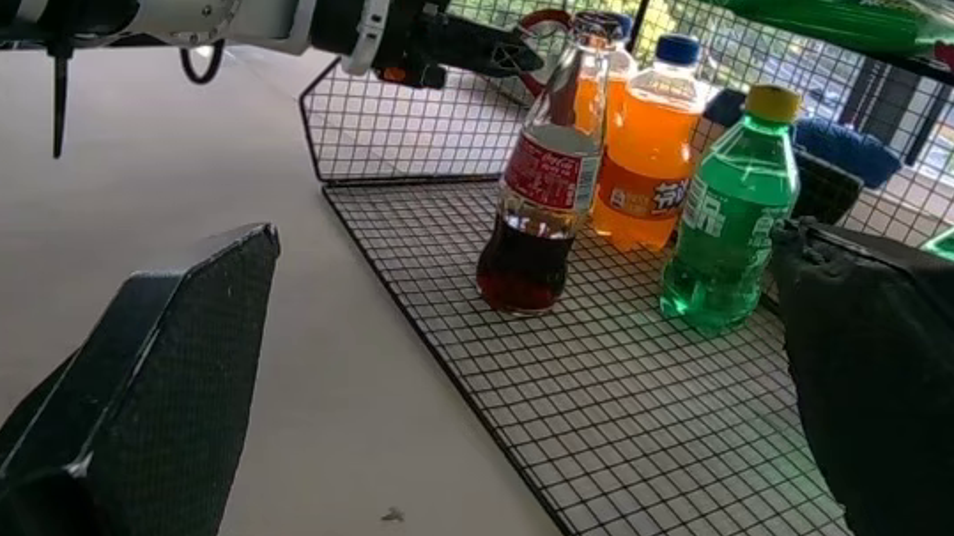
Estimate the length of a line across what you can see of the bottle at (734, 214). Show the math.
Actual size ≈ 14.4 cm
Endpoints: (693, 326), (781, 88)
Size in the image = √((781 - 693)² + (326 - 88)²) = 254 px
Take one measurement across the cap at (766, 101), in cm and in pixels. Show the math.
Actual size ≈ 2.6 cm
Endpoints: (749, 95), (796, 111)
Size in the image = √((796 - 749)² + (111 - 95)²) = 50 px
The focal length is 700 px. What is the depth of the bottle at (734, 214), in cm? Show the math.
Depth = focal length · actual size / size in the image = 700 · 14.4 / 254 = 39.7 cm
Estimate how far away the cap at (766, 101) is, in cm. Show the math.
Depth = focal length · actual size / size in the image = 700 · 2.6 / 50 = 36.4 cm
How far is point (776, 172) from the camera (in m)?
0.388
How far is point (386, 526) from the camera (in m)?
0.259
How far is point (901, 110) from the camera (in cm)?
74.6
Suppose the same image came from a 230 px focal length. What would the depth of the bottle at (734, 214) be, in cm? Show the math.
Depth = focal length · actual size / size in the image = 230 · 14.4 / 254 = 13.0 cm
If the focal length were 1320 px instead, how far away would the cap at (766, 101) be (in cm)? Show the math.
Depth = focal length · actual size / size in the image = 1320 · 2.6 / 50 = 68.6 cm
